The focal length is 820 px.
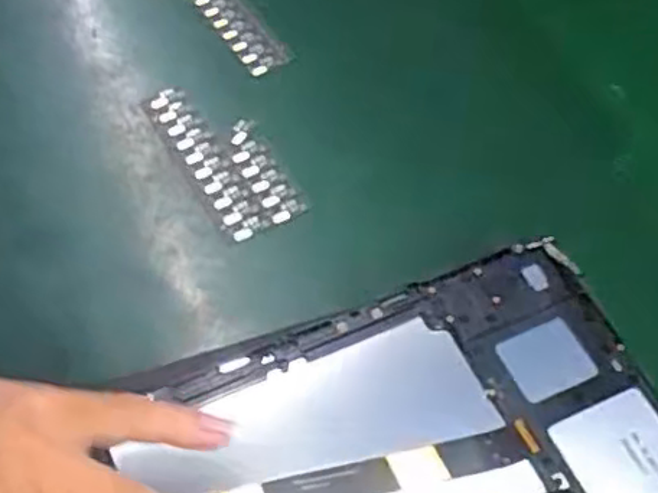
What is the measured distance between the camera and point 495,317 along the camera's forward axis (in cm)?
32.5

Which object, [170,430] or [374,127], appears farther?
[374,127]

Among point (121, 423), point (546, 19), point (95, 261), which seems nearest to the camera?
point (121, 423)

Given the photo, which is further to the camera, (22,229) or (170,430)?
(22,229)

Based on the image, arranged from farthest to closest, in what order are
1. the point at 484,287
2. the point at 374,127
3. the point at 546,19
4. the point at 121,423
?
the point at 374,127
the point at 546,19
the point at 484,287
the point at 121,423

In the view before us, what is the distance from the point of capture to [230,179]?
389 mm

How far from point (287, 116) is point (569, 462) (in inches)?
13.24

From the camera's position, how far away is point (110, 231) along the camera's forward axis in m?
0.38

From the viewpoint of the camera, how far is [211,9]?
1.490ft

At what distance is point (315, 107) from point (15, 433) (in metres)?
0.36

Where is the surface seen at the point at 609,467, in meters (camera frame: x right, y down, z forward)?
(0.101, 0.080, 0.293)

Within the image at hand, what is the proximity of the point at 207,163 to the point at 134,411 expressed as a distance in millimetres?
165

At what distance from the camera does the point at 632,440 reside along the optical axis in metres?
0.30

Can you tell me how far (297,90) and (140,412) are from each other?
34.8cm

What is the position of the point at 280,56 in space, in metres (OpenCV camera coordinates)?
(-0.025, -0.096, 0.434)

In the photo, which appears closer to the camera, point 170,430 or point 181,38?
point 170,430

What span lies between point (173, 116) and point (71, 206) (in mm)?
69

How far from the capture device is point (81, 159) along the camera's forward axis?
0.39 metres

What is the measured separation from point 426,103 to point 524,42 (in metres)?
0.07

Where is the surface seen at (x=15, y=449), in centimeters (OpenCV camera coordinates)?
(-9.2, 5.9, 23.5)

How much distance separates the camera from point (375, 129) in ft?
1.81

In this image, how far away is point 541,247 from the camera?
34.0 cm

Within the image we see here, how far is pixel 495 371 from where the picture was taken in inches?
12.47
